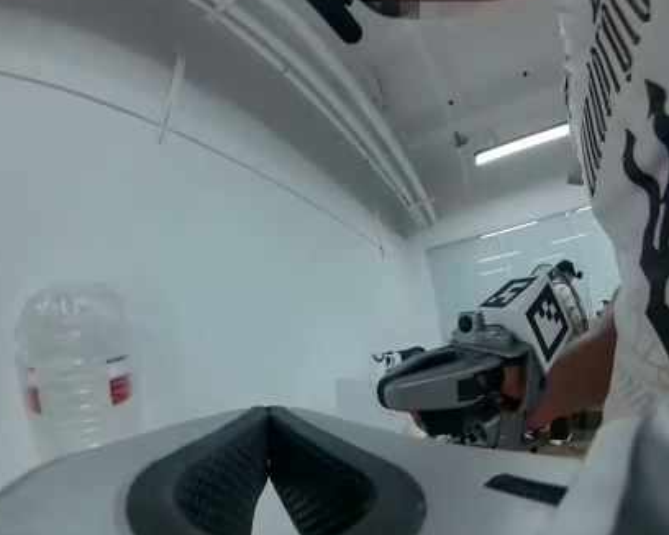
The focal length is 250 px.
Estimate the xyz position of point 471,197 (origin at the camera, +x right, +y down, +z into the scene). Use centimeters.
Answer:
(230.4, -115.5, 406.8)

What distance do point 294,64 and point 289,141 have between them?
0.568 meters

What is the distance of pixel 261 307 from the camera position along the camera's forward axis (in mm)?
1132

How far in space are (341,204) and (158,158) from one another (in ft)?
5.441

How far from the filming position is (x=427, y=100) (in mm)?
2858

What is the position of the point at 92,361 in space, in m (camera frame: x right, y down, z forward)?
(-0.457, 0.182, 0.309)

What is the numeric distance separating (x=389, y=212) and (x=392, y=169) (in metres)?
1.079

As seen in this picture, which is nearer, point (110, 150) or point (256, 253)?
point (110, 150)

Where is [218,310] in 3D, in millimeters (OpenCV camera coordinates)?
(-466, 177, 919)

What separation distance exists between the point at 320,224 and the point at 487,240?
3292 millimetres

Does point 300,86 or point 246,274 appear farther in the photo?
point 300,86

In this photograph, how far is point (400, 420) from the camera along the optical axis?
930 millimetres

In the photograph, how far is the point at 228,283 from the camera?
997 mm

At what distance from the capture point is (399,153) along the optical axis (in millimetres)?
2508

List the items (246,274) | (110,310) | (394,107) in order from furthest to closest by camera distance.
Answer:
(394,107) → (246,274) → (110,310)

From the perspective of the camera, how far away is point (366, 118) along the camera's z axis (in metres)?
2.069

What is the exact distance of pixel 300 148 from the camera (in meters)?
1.918

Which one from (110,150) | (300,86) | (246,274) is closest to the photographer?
(110,150)

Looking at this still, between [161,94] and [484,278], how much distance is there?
4.429 m

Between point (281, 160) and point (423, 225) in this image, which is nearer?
point (281, 160)

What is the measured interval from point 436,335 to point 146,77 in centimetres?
443.7

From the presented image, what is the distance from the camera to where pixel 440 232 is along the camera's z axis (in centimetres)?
419.5

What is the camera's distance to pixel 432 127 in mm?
3259
